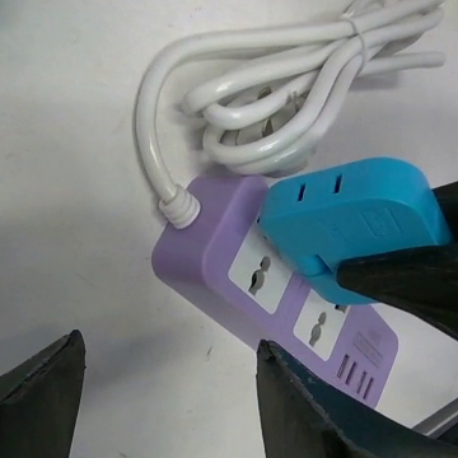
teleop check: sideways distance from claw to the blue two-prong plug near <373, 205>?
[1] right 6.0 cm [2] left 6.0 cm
1
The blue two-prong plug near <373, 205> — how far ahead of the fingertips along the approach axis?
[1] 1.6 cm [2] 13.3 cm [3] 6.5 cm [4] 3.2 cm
4
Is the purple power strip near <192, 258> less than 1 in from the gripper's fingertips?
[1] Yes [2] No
2
